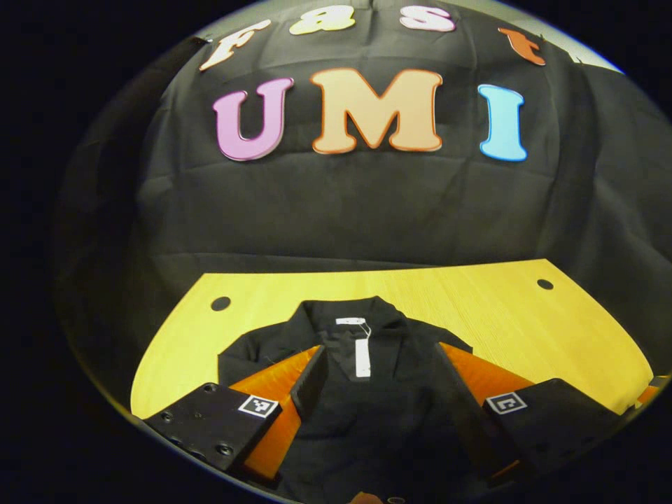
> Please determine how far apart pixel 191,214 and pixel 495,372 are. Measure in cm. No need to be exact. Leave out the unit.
89
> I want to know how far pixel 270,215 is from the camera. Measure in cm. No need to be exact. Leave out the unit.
64
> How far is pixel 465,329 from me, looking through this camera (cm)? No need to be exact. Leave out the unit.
32
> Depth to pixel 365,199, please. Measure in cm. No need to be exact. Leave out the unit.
57
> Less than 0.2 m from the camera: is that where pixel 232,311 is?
no
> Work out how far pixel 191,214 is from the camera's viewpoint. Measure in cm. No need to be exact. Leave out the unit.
67
